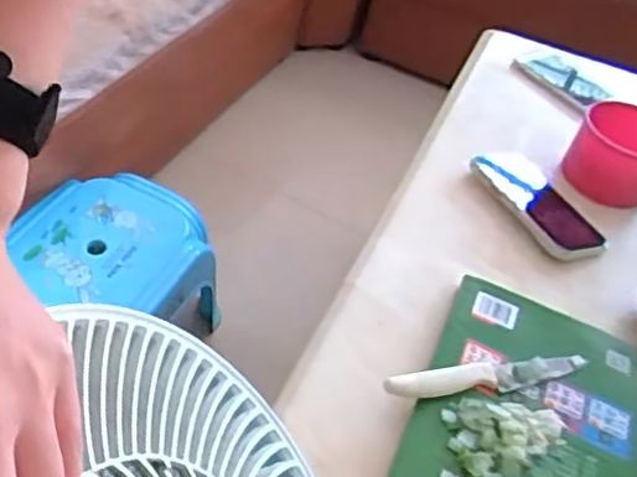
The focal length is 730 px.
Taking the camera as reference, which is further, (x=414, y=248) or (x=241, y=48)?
(x=241, y=48)

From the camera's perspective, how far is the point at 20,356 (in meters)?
0.229

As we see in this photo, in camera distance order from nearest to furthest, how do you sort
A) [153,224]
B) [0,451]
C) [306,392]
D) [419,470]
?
[0,451]
[419,470]
[306,392]
[153,224]

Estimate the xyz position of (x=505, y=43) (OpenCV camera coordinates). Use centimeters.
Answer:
(25.0, -27.2, 105.1)

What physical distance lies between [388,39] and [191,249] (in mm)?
804

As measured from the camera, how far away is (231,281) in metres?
1.548

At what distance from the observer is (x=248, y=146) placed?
5.462 feet

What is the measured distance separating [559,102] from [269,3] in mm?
758

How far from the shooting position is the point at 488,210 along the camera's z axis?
773 millimetres

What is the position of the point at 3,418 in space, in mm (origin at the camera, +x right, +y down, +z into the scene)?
(-96, 55, 216)

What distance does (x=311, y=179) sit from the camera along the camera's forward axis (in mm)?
1542

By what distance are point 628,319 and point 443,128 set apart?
276 mm

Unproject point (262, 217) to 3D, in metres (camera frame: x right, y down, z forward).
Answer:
(-0.126, -0.048, 1.564)

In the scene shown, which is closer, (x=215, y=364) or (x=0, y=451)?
(x=0, y=451)

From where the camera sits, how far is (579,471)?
22.51 inches

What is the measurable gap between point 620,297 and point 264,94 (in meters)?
1.133

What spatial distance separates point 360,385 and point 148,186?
1.766 ft

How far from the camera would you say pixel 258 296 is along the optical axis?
150.6 centimetres

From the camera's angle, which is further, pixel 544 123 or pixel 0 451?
pixel 544 123

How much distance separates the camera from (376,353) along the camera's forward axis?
24.75 inches

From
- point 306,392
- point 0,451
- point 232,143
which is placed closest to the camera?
point 0,451

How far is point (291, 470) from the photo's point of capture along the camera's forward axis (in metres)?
0.421

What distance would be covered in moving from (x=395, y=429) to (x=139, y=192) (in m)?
0.570
